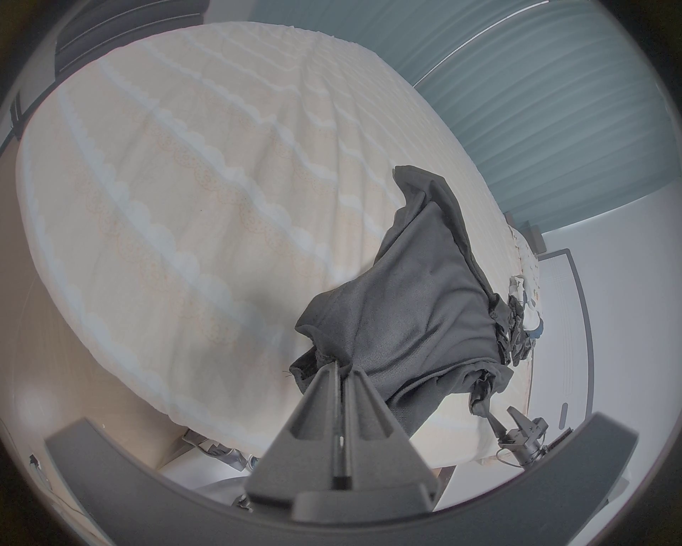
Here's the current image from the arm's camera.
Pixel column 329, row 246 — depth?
Around 16.2 cm.
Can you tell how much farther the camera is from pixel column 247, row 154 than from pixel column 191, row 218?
Around 3.1 cm.
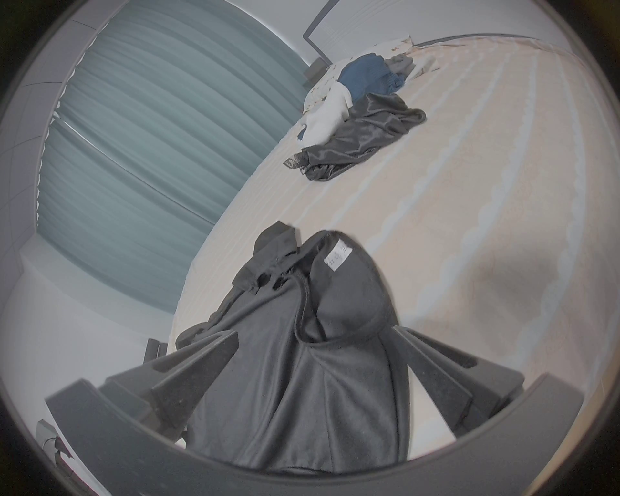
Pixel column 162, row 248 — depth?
Around 144.4 cm.
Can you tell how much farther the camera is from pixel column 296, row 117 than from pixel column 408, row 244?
Around 112.0 cm.
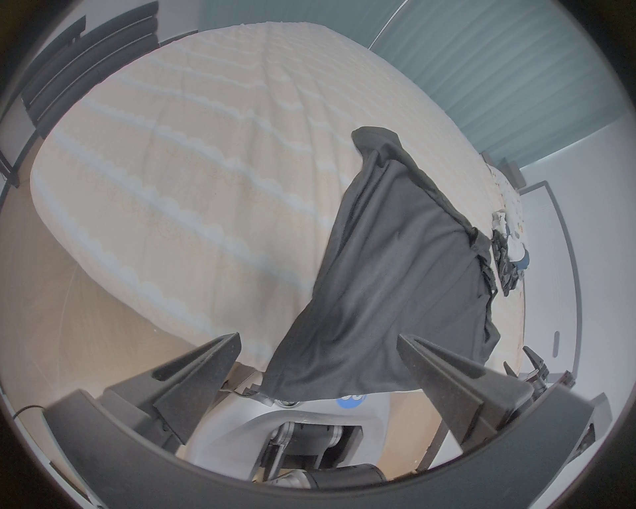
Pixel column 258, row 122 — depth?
Around 18.3 cm.
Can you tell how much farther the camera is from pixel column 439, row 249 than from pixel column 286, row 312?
Around 11.4 cm.
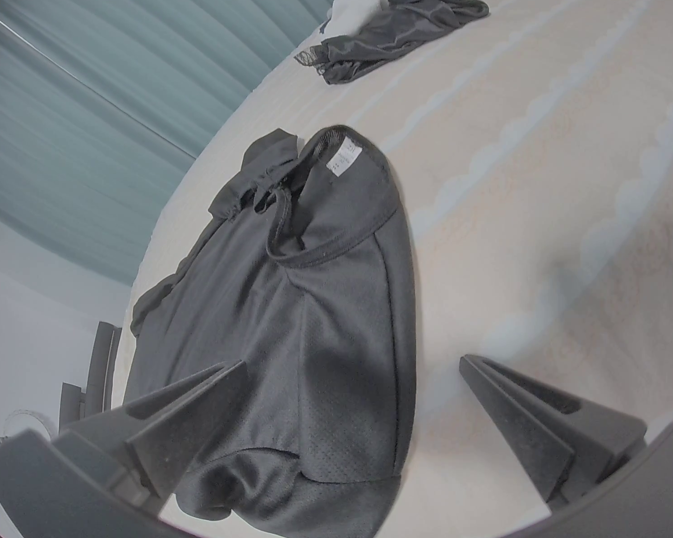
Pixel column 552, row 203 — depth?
Around 8.1 cm.
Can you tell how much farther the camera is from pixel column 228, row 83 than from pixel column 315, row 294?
Around 95.0 cm.
